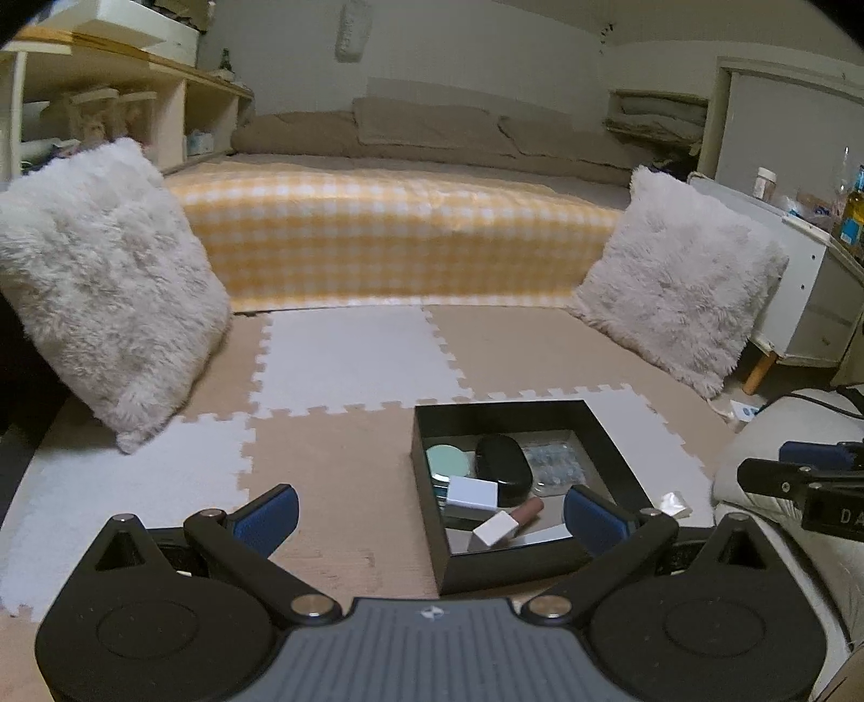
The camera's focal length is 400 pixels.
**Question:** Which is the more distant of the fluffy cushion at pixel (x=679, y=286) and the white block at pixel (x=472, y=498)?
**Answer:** the fluffy cushion

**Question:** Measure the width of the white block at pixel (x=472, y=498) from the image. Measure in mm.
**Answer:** 47 mm

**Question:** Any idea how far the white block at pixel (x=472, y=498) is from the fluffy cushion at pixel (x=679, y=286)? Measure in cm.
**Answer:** 55.5 cm

